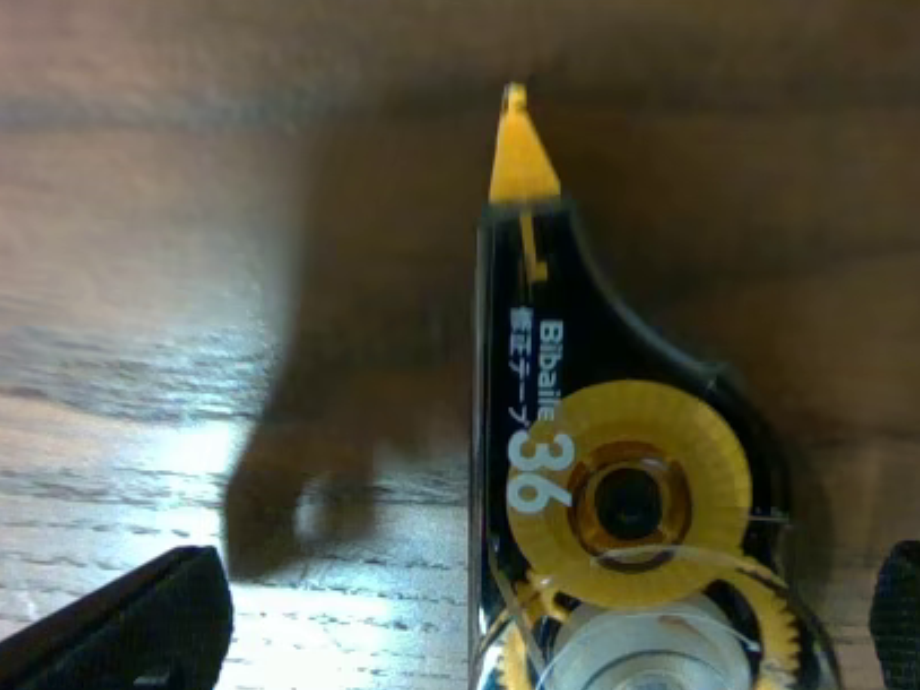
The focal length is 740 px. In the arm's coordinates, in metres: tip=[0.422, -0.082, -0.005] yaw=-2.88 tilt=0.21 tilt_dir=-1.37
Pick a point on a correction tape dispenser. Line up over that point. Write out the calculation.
Correction tape dispenser: at (609, 460)
Going straight down, the gripper lands at: (545, 601)
Offset right in the image ≈ 0.007 m
Offset up in the image ≈ 0.023 m
Image right, in the arm's axes = (cos(yaw), sin(yaw)) = (cos(-2.88), sin(-2.88)) = (-0.966, -0.259)
Image up, in the arm's axes = (-sin(yaw), cos(yaw)) = (0.259, -0.966)
Move = offset right × image right + offset up × image up = 0.007 × (-0.966, -0.259) + 0.023 × (0.259, -0.966) = (-0.001, -0.024) m
Goal = tip + move = (0.422, -0.082) + (-0.001, -0.024) = (0.421, -0.106) m
Length of the move = √((-0.001)² + (-0.024)²) = 0.024 m
Lined up before the move (within 0.02 m)? 0.024 ≥ 0.02, so no
